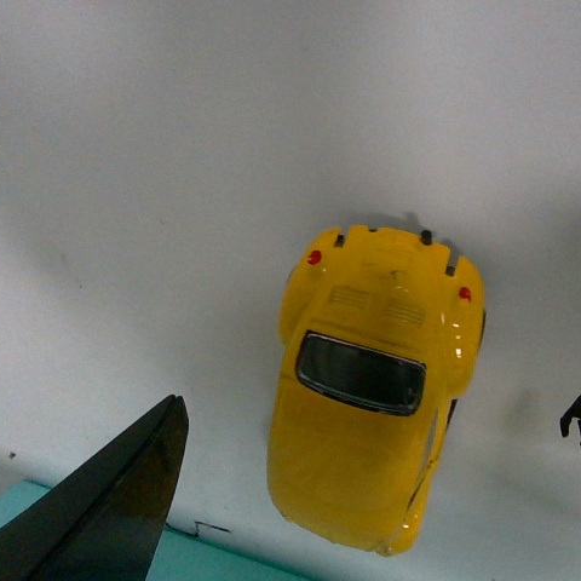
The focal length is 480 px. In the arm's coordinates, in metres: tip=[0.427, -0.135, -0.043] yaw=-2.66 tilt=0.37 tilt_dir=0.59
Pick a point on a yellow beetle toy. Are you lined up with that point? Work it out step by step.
Yellow beetle toy: pixel (369, 413)
Going straight down, the gripper lands at: (372, 398)
Offset right in the image ~ 0.001 m
Offset up in the image ~ 0.002 m
Image right, in the arm's axes = (cos(yaw), sin(yaw)) = (cos(-2.66), sin(-2.66)) = (-0.886, -0.463)
Image up, in the arm's axes = (-sin(yaw), cos(yaw)) = (0.463, -0.886)
Move = offset right * image right + offset up * image up = 0.001 * (-0.886, -0.463) + 0.002 * (0.463, -0.886) = (0.000, -0.002) m
Target = tip + move = (0.427, -0.135) + (0.000, -0.002) = (0.427, -0.137) m
Length of the move = sqrt(0.000**2 + (-0.002)**2) = 0.002 m
Lined up (within 0.02 m)? 0.002 < 0.02, so yes
